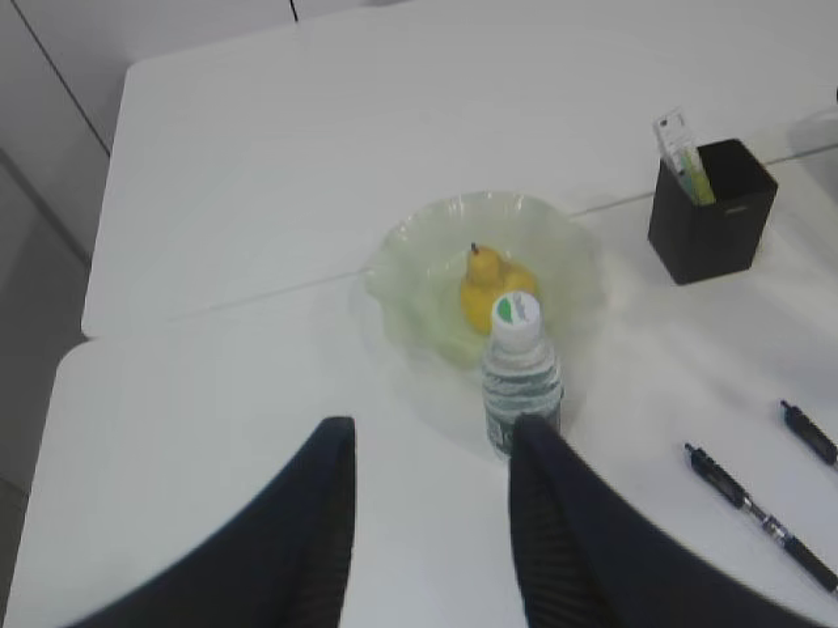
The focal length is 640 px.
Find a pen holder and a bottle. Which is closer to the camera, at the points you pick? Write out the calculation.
Pen holder: at (699, 241), depth ~ 57.9 cm
Bottle: at (521, 376), depth ~ 43.3 cm
Depths: 43.3 < 57.9
Closer to the camera: bottle
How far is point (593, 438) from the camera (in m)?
0.535
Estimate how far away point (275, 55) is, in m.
1.039
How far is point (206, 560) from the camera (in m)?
0.073
